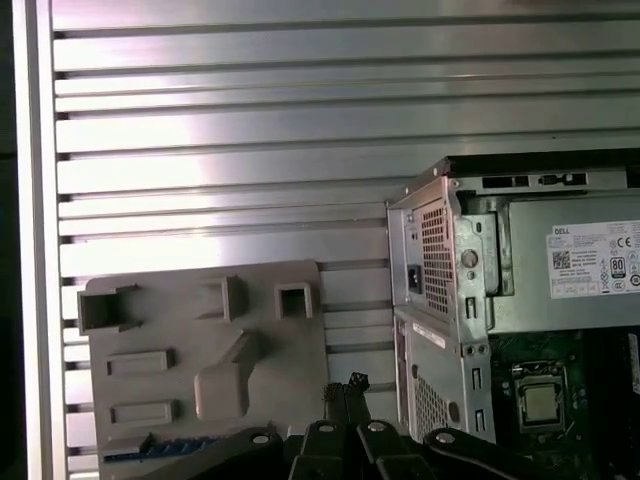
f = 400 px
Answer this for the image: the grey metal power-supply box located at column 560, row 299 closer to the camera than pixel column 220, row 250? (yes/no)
yes
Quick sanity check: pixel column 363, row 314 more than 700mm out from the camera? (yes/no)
no
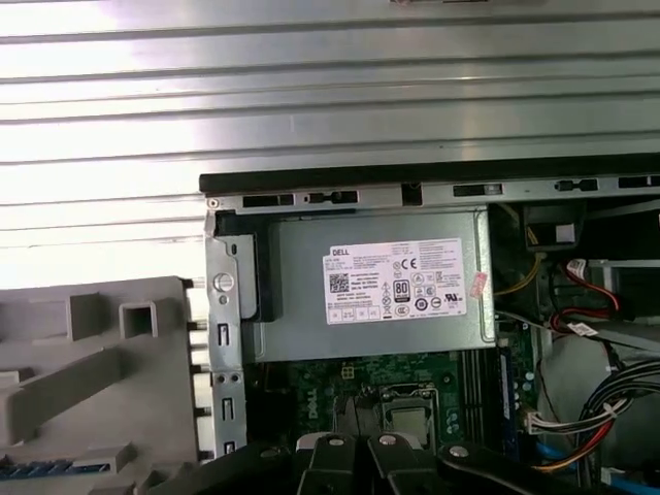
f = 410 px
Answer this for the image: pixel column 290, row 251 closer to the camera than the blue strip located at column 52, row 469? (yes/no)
yes
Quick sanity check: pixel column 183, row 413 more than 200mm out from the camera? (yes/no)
yes
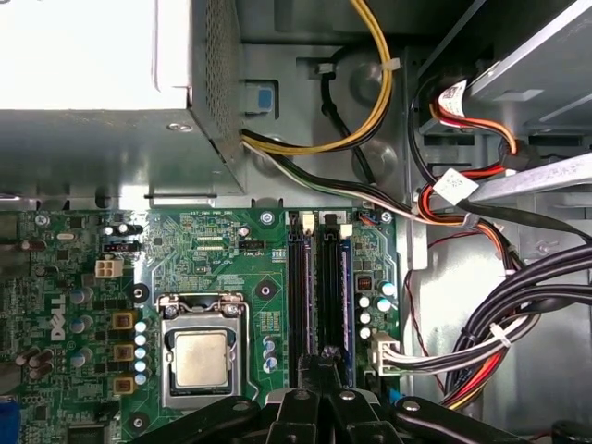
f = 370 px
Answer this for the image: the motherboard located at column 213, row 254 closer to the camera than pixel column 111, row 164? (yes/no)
no
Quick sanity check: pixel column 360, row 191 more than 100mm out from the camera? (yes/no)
yes
